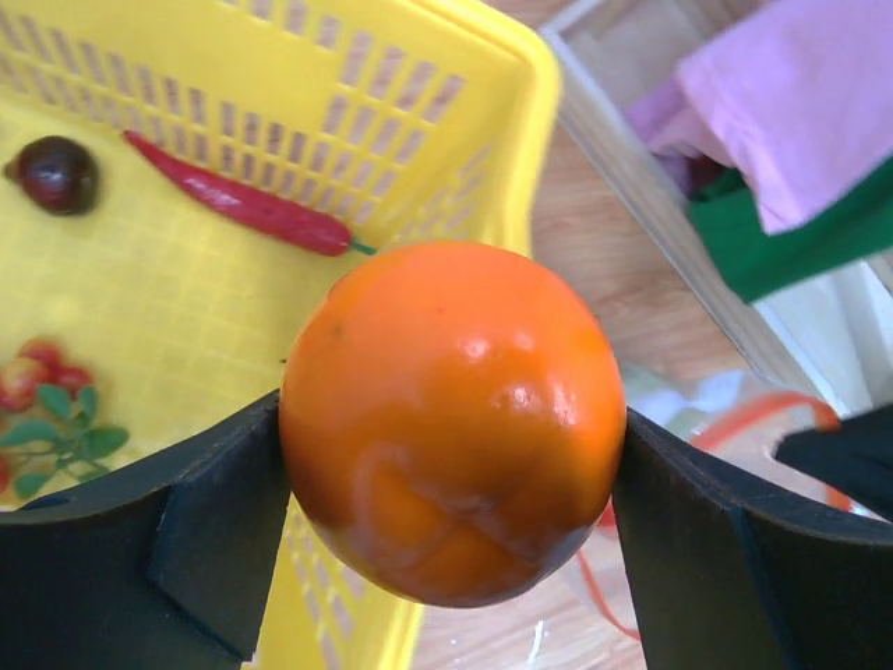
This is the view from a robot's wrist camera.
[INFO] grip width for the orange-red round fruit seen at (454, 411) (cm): 7.4
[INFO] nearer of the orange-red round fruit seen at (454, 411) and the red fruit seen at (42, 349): orange-red round fruit
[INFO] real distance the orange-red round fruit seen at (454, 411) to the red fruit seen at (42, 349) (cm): 36.0
